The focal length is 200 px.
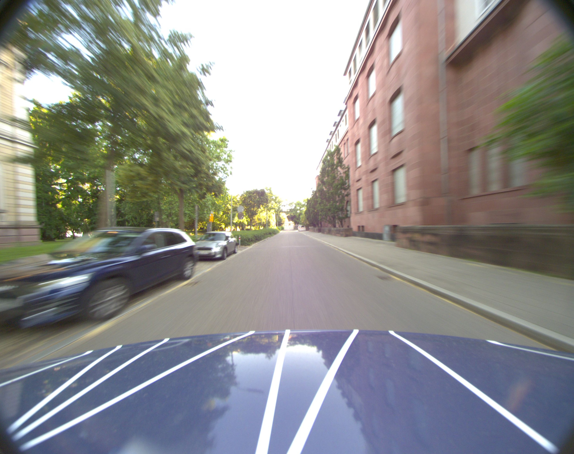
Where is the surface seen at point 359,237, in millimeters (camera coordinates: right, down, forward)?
(6792, 781, 19310)

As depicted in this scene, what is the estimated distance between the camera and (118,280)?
12.4ft

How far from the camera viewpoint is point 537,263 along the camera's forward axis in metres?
4.71

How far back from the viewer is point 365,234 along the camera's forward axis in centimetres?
1767

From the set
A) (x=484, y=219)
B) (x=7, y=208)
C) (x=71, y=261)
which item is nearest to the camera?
(x=71, y=261)

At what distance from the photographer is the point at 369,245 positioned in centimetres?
1359

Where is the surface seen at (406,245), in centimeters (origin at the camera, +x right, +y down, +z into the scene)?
(584, 81, 995)

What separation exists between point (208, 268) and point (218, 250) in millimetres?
1238

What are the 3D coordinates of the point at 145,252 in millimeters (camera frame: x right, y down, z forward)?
(-3236, 525, 4568)

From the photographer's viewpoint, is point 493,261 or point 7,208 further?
point 7,208

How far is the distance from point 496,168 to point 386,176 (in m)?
5.54

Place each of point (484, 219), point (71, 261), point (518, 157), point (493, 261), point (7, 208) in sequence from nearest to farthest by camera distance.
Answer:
point (71, 261), point (518, 157), point (493, 261), point (484, 219), point (7, 208)

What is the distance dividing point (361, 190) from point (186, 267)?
17.6 m

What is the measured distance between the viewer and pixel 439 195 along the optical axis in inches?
401

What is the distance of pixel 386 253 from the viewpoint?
9.82 m

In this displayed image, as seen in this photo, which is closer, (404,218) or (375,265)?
(375,265)

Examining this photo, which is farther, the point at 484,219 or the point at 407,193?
the point at 407,193

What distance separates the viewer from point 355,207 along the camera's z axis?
68.1 ft

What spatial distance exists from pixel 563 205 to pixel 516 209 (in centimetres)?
201

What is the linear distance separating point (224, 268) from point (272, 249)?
6105 mm

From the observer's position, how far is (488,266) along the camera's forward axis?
5.91 m

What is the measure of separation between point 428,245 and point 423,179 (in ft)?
12.6

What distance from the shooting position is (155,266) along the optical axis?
4.82 m
